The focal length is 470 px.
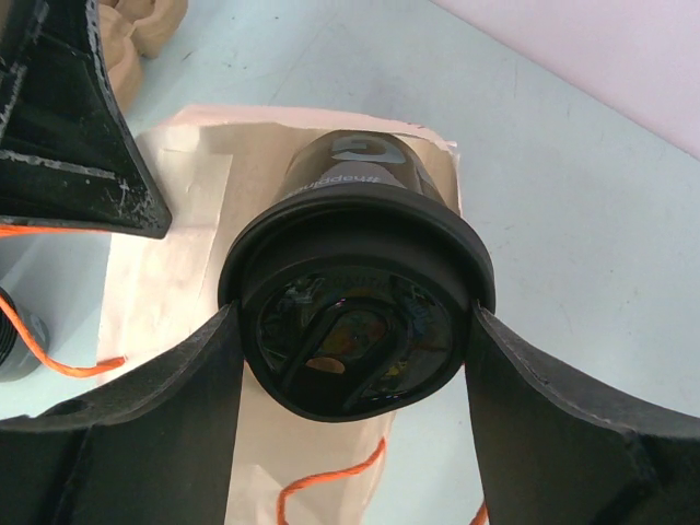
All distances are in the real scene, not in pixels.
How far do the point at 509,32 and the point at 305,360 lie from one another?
634 millimetres

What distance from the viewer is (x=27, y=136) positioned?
6.35 inches

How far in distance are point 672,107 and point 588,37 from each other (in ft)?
0.48

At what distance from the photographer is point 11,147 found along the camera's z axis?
0.520 feet

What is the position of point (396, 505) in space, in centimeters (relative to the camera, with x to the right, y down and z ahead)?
(4.5, 23.7, 45.5)

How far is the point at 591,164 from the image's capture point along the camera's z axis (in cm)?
61.0

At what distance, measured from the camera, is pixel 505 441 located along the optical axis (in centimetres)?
10.1

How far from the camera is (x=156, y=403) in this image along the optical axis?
0.256 ft

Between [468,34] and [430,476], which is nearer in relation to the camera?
[430,476]

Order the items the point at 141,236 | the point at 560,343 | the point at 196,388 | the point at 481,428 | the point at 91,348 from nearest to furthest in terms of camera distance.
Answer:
the point at 196,388 < the point at 481,428 < the point at 141,236 < the point at 91,348 < the point at 560,343

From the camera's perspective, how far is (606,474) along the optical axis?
0.06 metres

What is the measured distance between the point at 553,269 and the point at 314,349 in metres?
0.48

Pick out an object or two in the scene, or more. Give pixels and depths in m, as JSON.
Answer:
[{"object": "paper bag", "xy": [174, 263], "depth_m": 0.226}, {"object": "takeout coffee", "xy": [360, 273], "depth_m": 0.133}]

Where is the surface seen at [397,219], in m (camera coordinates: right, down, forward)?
(0.014, -0.013, 0.138)

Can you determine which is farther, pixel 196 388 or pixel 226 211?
pixel 226 211

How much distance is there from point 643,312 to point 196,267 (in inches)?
21.54

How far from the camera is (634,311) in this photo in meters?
0.56

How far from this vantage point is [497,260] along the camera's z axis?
548mm
